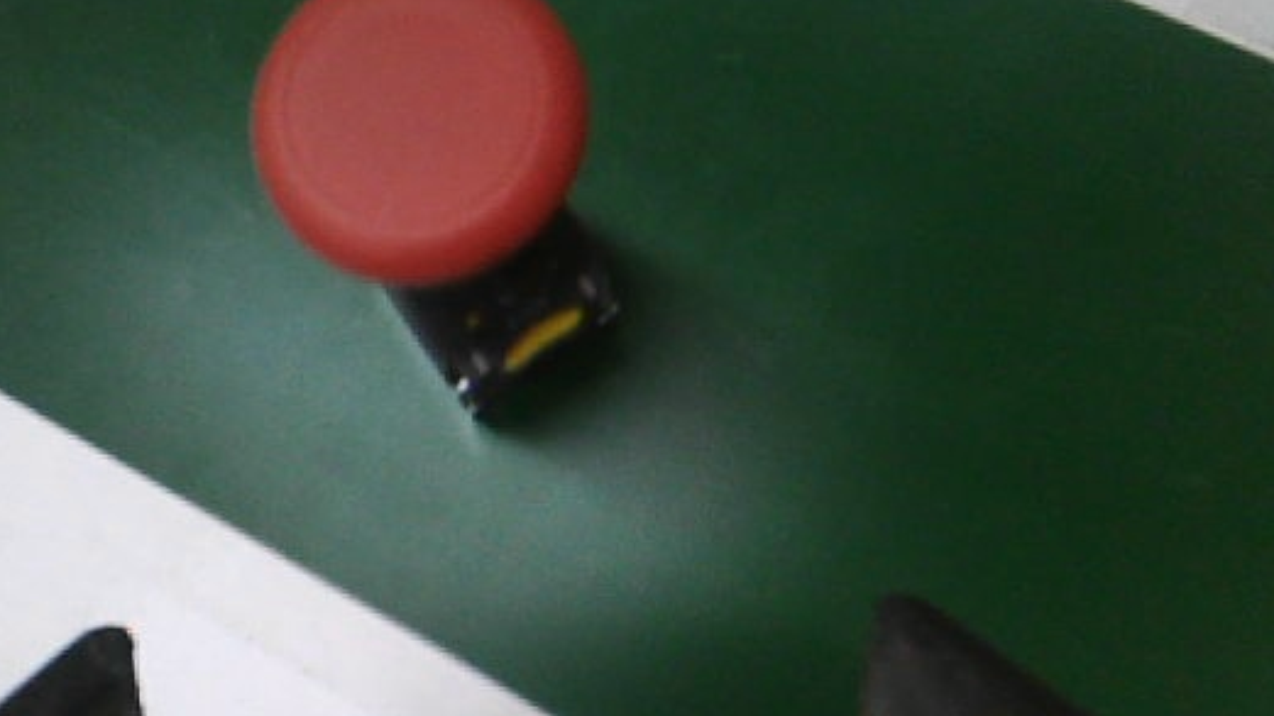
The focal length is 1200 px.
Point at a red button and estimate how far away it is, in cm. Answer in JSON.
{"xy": [419, 98], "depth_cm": 13.3}
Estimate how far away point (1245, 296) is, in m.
0.191
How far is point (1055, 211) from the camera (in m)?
0.197
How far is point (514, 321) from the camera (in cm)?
17.8
